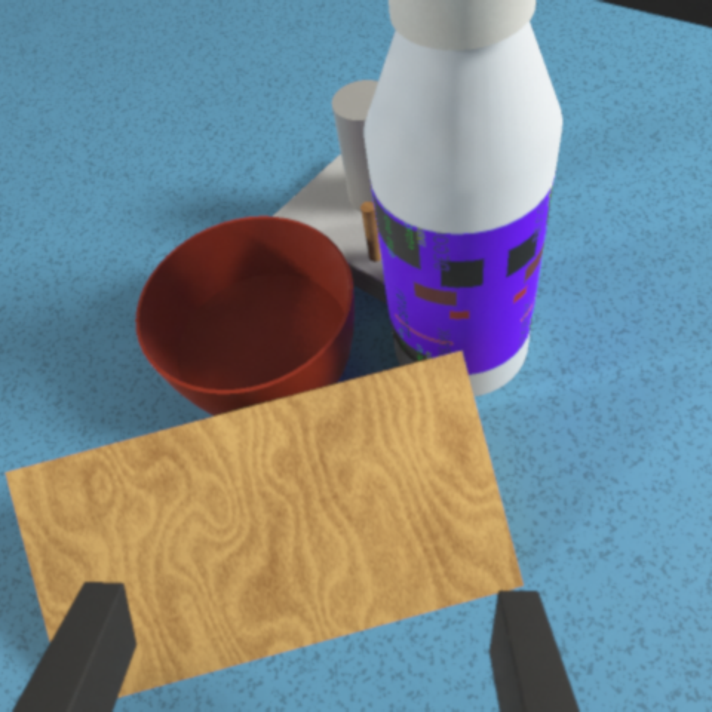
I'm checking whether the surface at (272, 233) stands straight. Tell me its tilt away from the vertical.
Roughly 5°.

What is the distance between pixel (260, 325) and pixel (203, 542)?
Roughly 8.9 cm.

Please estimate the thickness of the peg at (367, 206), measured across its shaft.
Roughly 0.5 cm.

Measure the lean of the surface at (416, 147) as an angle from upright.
Roughly 22°.

